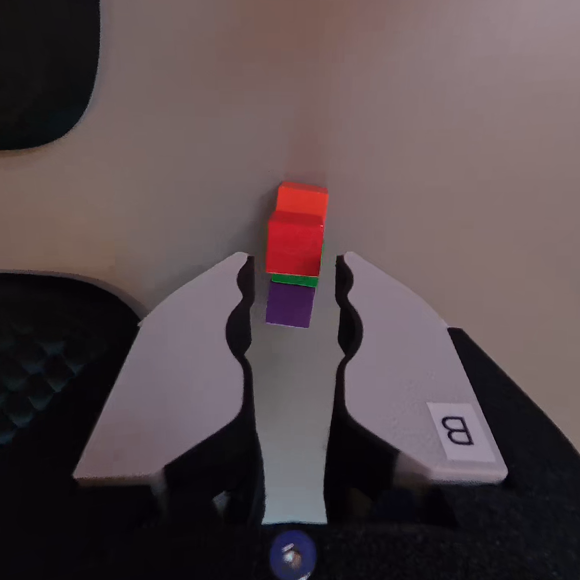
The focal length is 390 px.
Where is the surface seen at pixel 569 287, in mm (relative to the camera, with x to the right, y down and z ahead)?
(134, -2, 184)

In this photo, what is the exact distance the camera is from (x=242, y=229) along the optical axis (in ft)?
0.60

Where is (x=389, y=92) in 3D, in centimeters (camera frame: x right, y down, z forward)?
(4.1, -8.1, 15.9)

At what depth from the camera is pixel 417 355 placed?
0.09 m

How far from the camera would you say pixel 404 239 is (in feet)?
0.59

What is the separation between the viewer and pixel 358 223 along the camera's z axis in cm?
17.9

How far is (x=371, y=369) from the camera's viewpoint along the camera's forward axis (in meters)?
0.08

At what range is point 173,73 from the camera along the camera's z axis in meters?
0.16

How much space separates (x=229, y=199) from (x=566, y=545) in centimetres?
16.0

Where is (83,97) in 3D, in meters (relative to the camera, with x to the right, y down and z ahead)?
(-0.084, -0.079, 0.162)

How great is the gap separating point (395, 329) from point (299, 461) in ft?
0.54

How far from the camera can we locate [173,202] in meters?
0.18

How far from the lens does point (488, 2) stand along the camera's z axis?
146mm

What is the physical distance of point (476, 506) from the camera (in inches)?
2.34
